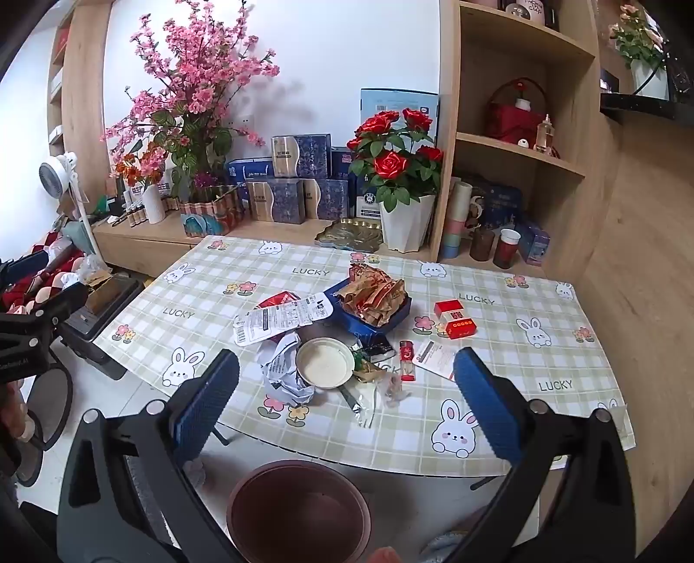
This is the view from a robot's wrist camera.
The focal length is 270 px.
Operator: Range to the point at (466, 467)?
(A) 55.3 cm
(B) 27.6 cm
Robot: B
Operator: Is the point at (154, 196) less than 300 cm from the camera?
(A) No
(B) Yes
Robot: B
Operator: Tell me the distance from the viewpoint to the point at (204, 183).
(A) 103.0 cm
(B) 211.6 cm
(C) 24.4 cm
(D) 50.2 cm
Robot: A
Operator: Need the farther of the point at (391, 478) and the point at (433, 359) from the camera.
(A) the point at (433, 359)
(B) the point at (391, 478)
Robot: B
